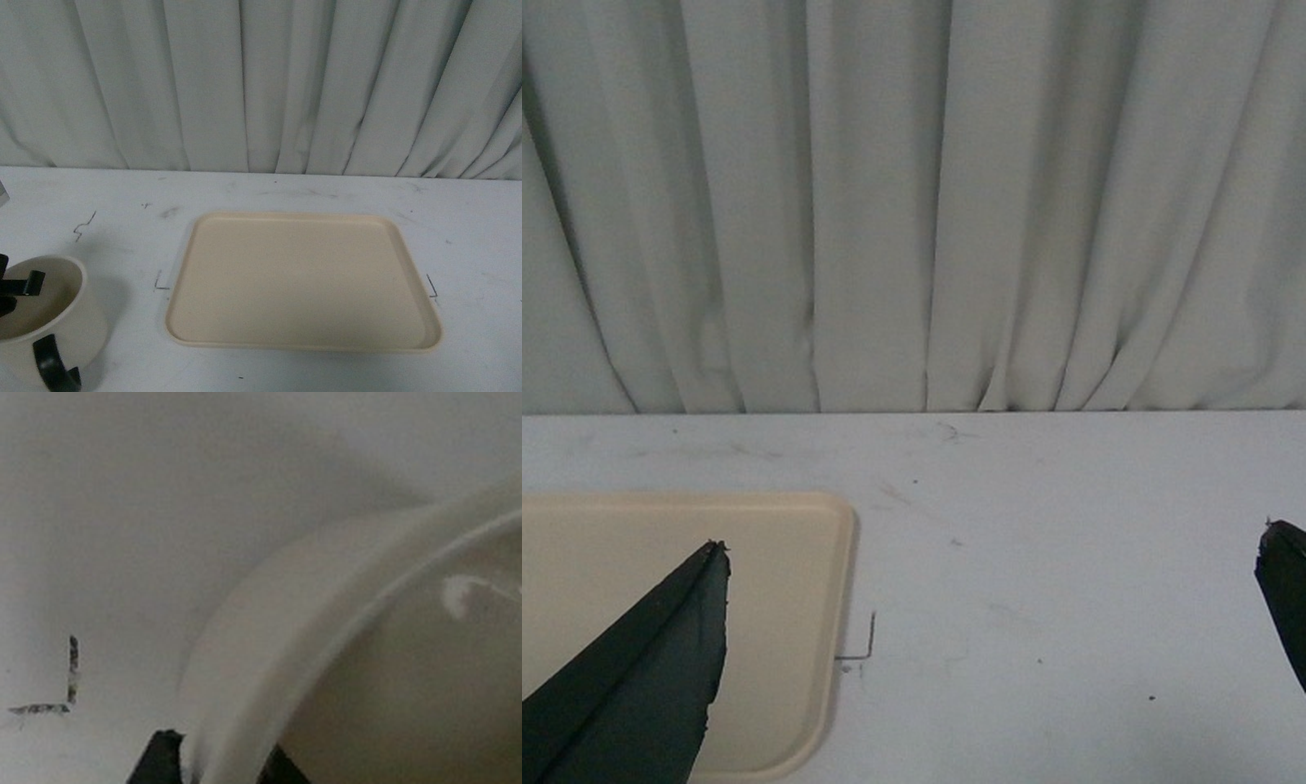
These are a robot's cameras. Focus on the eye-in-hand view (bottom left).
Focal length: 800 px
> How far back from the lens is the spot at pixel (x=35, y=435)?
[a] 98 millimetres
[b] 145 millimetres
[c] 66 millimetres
b
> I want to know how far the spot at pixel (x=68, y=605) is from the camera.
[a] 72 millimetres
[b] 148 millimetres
b
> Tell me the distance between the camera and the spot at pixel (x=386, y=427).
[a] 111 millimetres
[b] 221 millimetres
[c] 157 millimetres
c
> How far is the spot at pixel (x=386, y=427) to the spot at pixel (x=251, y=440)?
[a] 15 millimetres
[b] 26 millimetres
b
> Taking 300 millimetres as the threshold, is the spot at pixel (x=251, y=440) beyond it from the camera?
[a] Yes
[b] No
b
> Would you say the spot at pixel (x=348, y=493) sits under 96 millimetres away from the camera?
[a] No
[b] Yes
a
